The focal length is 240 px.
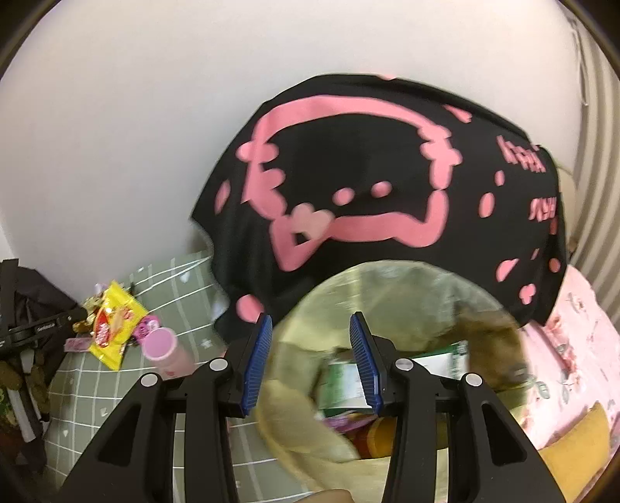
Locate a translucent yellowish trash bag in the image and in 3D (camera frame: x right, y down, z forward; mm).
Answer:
(387, 293), at (76, 33, 224)

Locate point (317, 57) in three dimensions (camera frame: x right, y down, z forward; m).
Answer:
(0.010, -0.286, 0.246)

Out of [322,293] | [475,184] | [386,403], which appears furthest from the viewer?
[475,184]

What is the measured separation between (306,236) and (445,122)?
0.916 ft

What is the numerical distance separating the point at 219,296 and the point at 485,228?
1.349 feet

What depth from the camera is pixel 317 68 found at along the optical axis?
0.847ft

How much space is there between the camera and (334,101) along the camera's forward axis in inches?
9.72

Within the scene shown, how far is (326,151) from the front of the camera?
0.839ft

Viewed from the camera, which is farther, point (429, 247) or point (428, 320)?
point (429, 247)

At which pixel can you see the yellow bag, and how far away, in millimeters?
(112, 325), 262 millimeters

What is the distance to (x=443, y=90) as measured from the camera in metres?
0.290

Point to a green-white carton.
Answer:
[344, 382]

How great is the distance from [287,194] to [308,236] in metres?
0.059

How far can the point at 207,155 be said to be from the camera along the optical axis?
0.291m

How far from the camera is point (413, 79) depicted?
29.3cm

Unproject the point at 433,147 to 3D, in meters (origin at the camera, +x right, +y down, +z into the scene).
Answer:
(0.160, -0.145, 0.254)

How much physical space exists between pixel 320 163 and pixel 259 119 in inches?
3.70

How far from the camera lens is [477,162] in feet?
0.920

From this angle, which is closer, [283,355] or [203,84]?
[283,355]

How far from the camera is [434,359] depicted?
18.7 cm

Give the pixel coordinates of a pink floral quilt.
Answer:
(573, 348)
